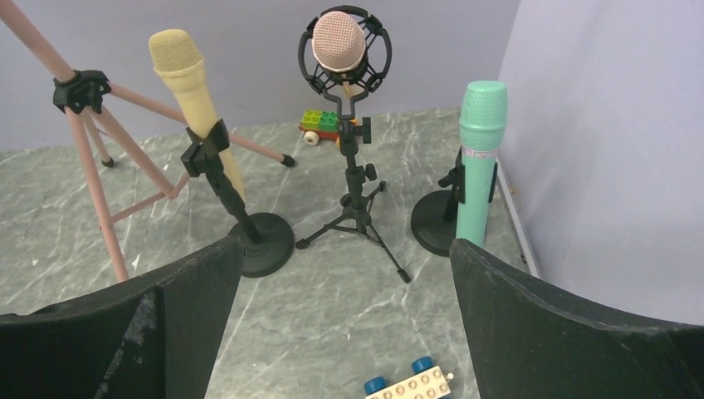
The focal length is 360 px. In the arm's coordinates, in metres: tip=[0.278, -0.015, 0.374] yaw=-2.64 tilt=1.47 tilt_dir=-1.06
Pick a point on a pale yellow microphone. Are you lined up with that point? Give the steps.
Pale yellow microphone: pixel (177, 58)
Where the gripper would land if lowered vertically: (383, 377)
Gap right in the picture ≈ -0.185 m
Gap up in the picture ≈ 0.249 m
Picture right, in the arm's axes = (cos(yaw), sin(yaw)) = (cos(-2.64), sin(-2.64)) = (-0.877, -0.481)
Picture up, in the arm's axes = (-sin(yaw), cos(yaw)) = (0.481, -0.877)
Move = gap right · picture right + gap up · picture up = -0.185 · (-0.877, -0.481) + 0.249 · (0.481, -0.877) = (0.282, -0.129) m
Target = tip + move = (0.278, -0.015) + (0.282, -0.129) = (0.560, -0.144) m
Length of the move = √(0.282² + (-0.129)²) = 0.310 m
Lined up (within 0.02 m)? 0.310 ≥ 0.02, so no
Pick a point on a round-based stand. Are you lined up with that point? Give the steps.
Round-based stand: pixel (267, 255)
Where the gripper would land if lowered vertically: (383, 377)
Gap right in the picture ≈ -0.170 m
Gap up in the picture ≈ 0.167 m
Picture right, in the arm's axes = (cos(yaw), sin(yaw)) = (cos(-2.64), sin(-2.64)) = (-0.877, -0.481)
Picture up, in the arm's axes = (-sin(yaw), cos(yaw)) = (0.481, -0.877)
Move = gap right · picture right + gap up · picture up = -0.170 · (-0.877, -0.481) + 0.167 · (0.481, -0.877) = (0.229, -0.065) m
Target = tip + move = (0.278, -0.015) + (0.229, -0.065) = (0.507, -0.080) m
Length of the move = √(0.229² + (-0.065)²) = 0.238 m
Lined up (within 0.02 m)? 0.238 ≥ 0.02, so no
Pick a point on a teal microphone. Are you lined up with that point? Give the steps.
Teal microphone: pixel (482, 115)
Where the gripper would land if lowered vertically: (383, 377)
Gap right in the picture ≈ 0.111 m
Gap up in the picture ≈ 0.186 m
Picture right, in the arm's axes = (cos(yaw), sin(yaw)) = (cos(-2.64), sin(-2.64)) = (-0.877, -0.481)
Picture up, in the arm's axes = (-sin(yaw), cos(yaw)) = (0.481, -0.877)
Move = gap right · picture right + gap up · picture up = 0.111 · (-0.877, -0.481) + 0.186 · (0.481, -0.877) = (-0.008, -0.217) m
Target = tip + move = (0.278, -0.015) + (-0.008, -0.217) = (0.270, -0.232) m
Length of the move = √((-0.008)² + (-0.217)²) = 0.217 m
Lined up (within 0.02 m)? 0.217 ≥ 0.02, so no
